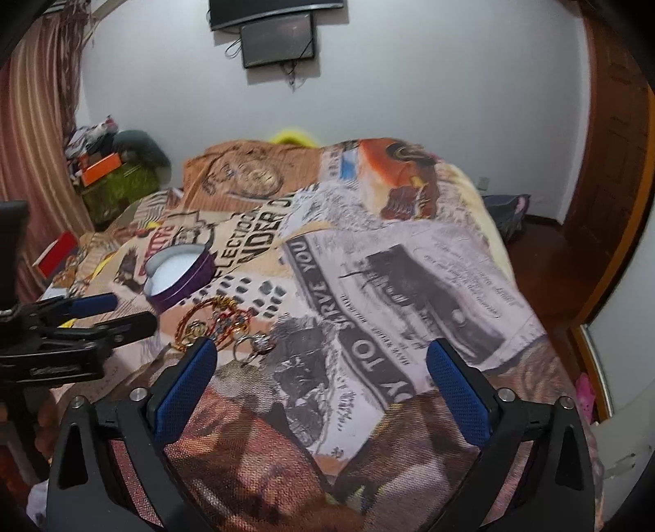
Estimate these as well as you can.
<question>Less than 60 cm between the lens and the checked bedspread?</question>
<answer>No checked bedspread in view</answer>
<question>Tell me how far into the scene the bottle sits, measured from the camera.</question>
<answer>Can't see any bottle</answer>
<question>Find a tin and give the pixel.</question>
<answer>[180, 274]</answer>
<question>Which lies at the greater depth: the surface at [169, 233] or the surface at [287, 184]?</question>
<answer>The surface at [287, 184]</answer>
